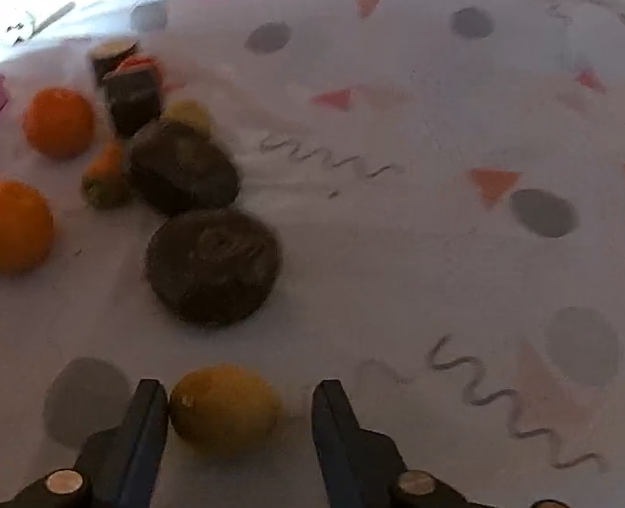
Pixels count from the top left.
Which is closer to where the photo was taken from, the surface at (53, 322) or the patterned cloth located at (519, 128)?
the surface at (53, 322)
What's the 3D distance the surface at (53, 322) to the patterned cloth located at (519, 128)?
approximately 23.3 centimetres
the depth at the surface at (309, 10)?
approximately 29.6 centimetres
